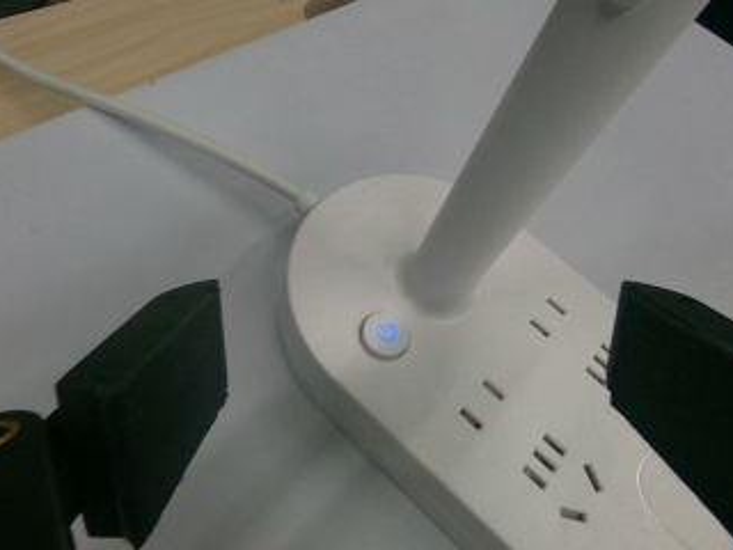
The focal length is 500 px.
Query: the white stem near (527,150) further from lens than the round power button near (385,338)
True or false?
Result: false
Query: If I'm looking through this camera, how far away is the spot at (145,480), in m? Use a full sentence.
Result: From the lens, the spot at (145,480) is about 0.068 m away.
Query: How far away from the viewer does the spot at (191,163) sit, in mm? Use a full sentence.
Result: In this image, the depth of the spot at (191,163) is roughly 213 mm.
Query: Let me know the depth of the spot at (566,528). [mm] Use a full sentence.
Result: The z-distance from the camera to the spot at (566,528) is 140 mm.
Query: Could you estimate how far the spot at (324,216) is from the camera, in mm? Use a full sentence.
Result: Measured from the camera, the spot at (324,216) is 176 mm away.
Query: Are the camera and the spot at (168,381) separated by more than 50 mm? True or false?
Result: true
